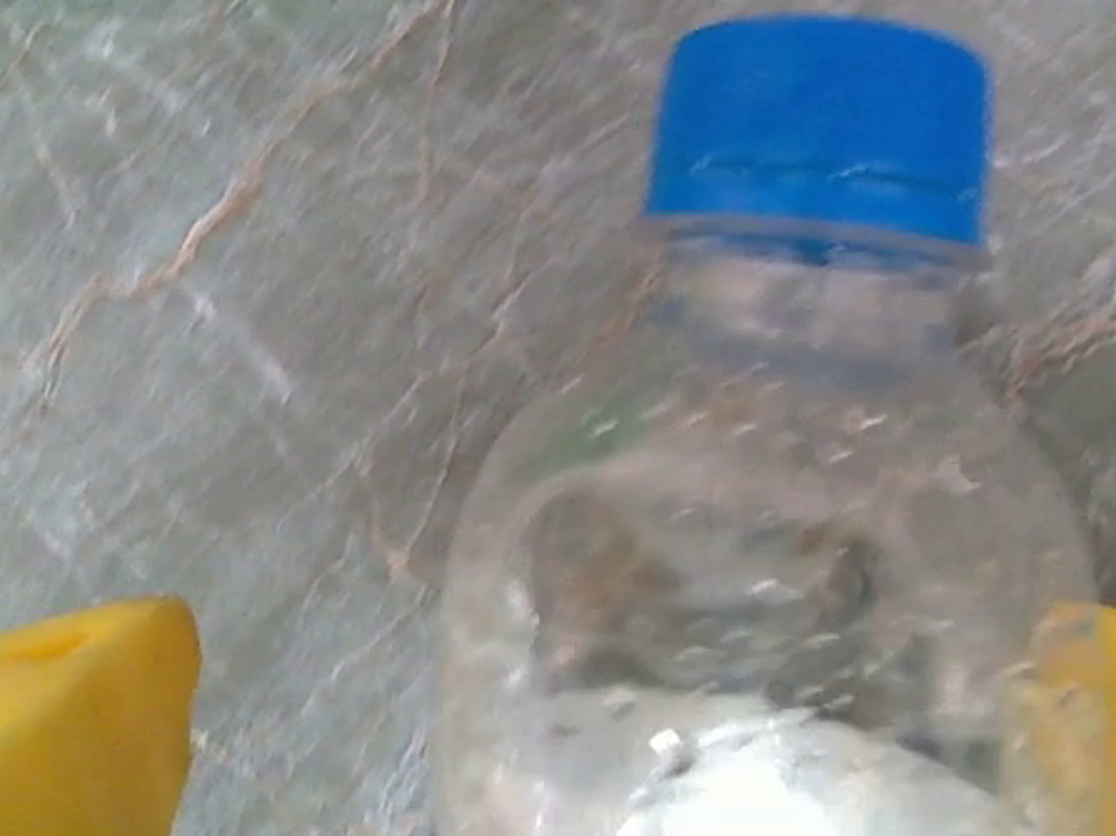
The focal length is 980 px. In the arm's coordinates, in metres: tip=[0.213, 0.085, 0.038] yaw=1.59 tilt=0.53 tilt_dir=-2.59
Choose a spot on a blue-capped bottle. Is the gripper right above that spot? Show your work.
Blue-capped bottle: at (767, 620)
Going straight down, the gripper lands at: (675, 568)
Gap right in the picture: about 0.016 m
Gap up in the picture: about 0.009 m (measured in the arm's xy plane; from this camera angle, the point appears below the landing spot)
Picture right, in the arm's axes = (cos(yaw), sin(yaw)) = (cos(1.59), sin(1.59)) = (-0.019, 1.000)
Picture up, in the arm's axes = (-sin(yaw), cos(yaw)) = (-1.000, -0.019)
Move = gap right * picture right + gap up * picture up = 0.016 * (-0.019, 1.000) + 0.009 * (-1.000, -0.019) = (-0.009, 0.016) m
Goal = tip + move = (0.213, 0.085) + (-0.009, 0.016) = (0.204, 0.101) m
Length of the move = sqrt((-0.009)^2 + 0.016^2) = 0.018 m
Lined up (within 0.02 m)? 0.018 < 0.02, so yes
